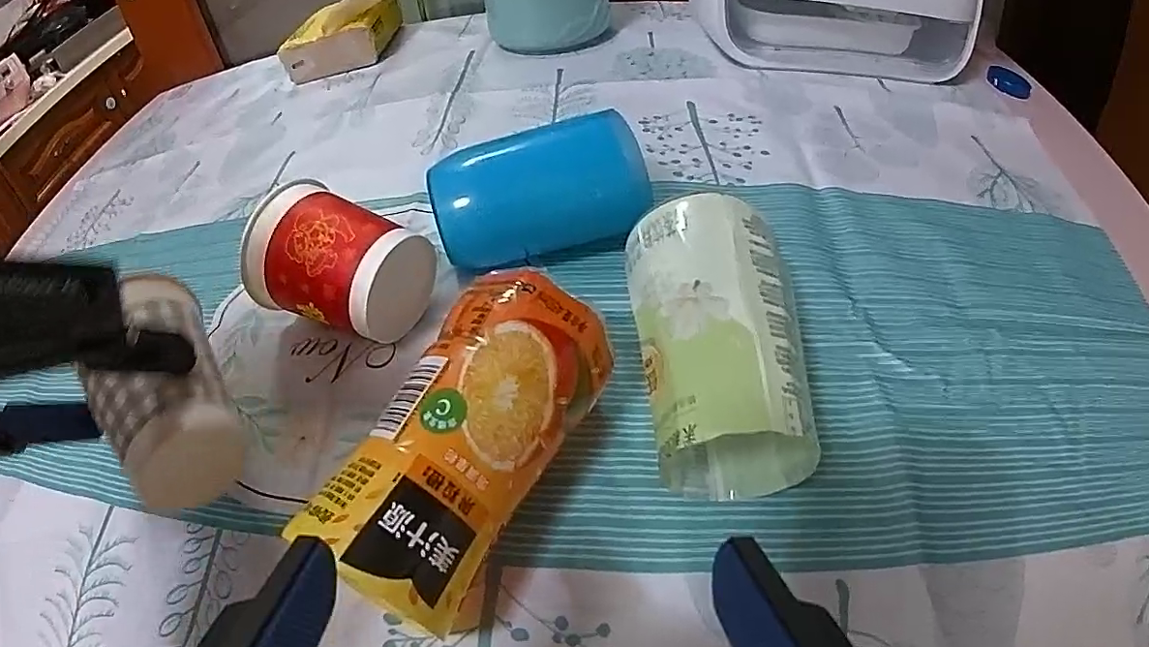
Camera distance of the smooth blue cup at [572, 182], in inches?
That's 10.4 inches.

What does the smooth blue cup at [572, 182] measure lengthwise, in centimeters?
Probably 10.2 centimeters.

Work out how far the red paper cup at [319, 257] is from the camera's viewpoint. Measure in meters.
I'd estimate 0.249 meters.

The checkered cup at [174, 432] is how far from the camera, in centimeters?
Around 18.7 centimeters.

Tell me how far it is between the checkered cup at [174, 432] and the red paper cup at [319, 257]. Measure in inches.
Approximately 4.0 inches.

